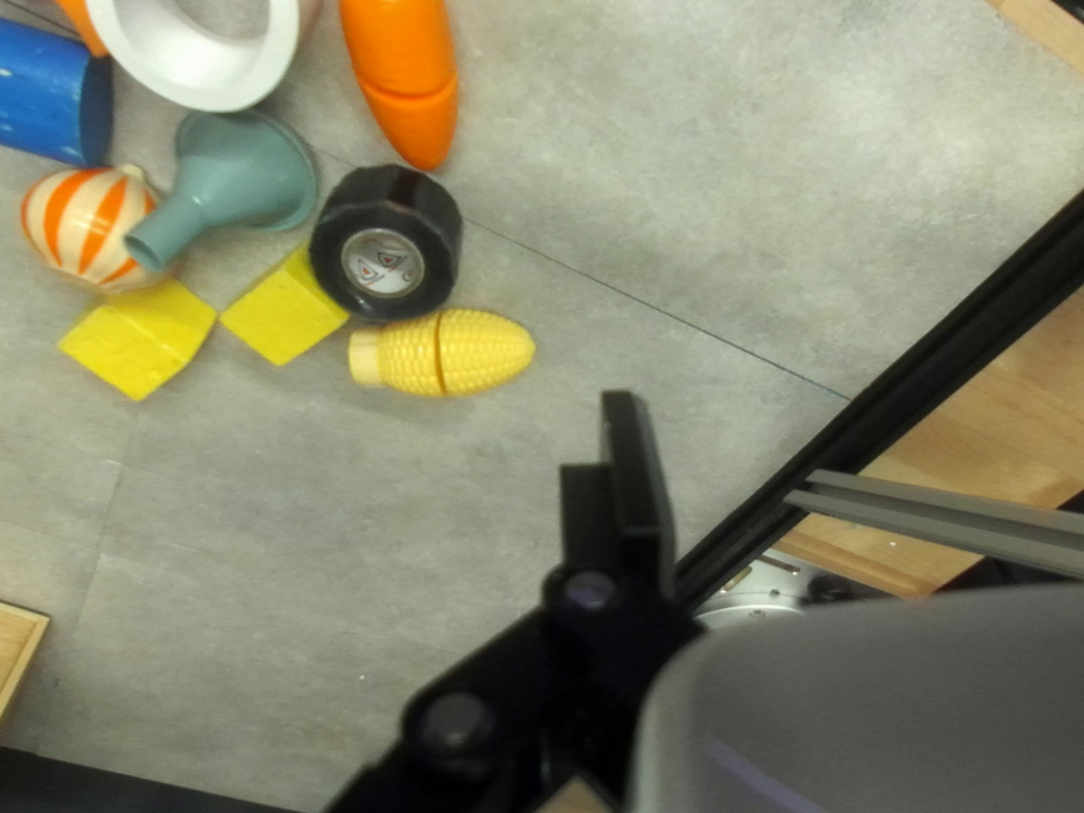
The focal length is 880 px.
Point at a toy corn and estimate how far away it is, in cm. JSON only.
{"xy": [441, 352], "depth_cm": 36.2}
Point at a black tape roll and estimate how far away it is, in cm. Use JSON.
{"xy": [387, 242], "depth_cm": 32.8}
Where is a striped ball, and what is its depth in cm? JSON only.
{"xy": [90, 224], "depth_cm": 30.9}
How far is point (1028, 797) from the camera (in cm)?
6.4
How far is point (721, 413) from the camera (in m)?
0.426
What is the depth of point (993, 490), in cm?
45.0
